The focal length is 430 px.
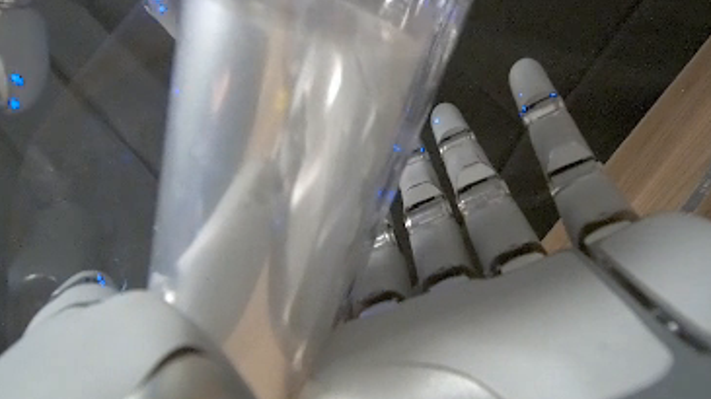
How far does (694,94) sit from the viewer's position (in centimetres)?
44.1

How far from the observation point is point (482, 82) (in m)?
0.601

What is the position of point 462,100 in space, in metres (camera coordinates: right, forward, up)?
(0.152, 0.593, 0.129)

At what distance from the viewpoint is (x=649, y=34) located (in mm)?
627

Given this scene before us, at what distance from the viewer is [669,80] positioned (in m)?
0.605

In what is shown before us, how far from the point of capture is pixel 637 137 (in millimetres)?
511

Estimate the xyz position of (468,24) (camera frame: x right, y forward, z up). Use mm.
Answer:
(171, 627, 243)

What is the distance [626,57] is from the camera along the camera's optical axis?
61.5 cm

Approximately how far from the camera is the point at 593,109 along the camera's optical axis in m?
0.592

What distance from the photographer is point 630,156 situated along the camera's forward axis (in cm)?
47.5

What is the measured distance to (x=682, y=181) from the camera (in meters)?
0.308

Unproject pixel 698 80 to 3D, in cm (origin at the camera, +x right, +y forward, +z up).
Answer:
(39.7, 46.7, 12.6)
